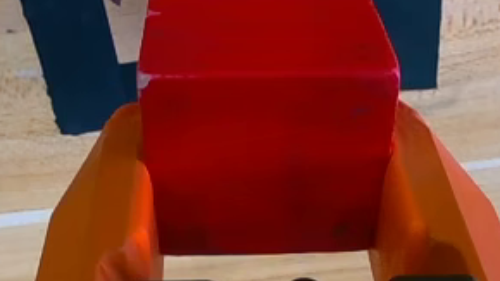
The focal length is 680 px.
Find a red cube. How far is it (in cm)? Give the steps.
Position in the image: (266, 62)
Edges: (142, 111), (396, 107)
Size in pixels = sqrt((396 - 142)**2 + (111 - 107)**2) = 254 px
Actual size ~ 4.0 cm
Distance from the camera = focal length * actual size / size in pixels = 680 * 4.0 / 254 = 10.7 cm
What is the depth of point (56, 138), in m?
0.188
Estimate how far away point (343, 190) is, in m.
0.117
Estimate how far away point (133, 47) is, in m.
0.172
